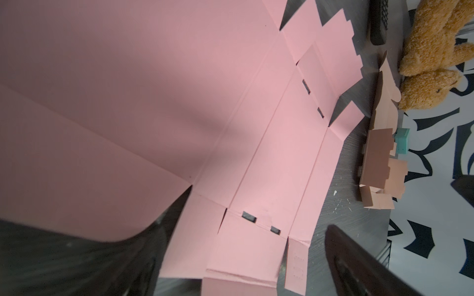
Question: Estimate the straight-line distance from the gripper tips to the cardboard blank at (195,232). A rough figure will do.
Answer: About 4cm.

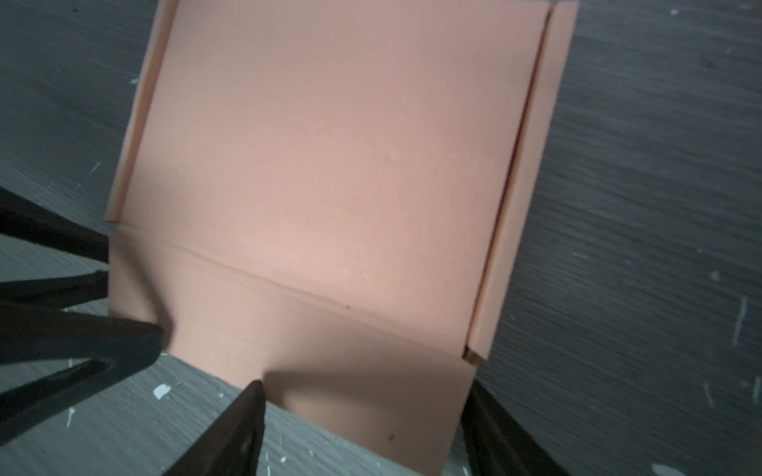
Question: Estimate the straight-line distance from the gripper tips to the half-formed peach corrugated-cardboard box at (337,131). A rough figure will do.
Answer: About 8cm.

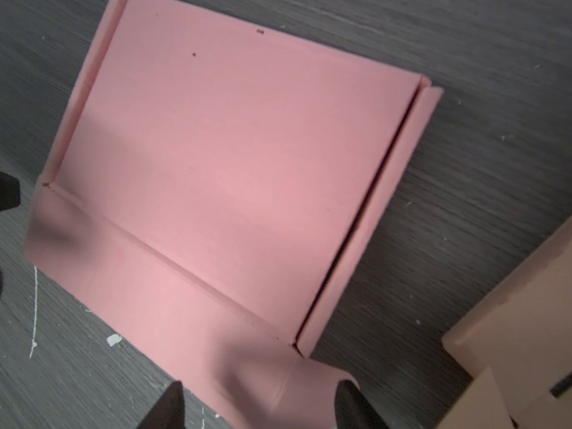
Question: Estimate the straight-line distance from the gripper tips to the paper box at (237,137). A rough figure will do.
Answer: About 9cm.

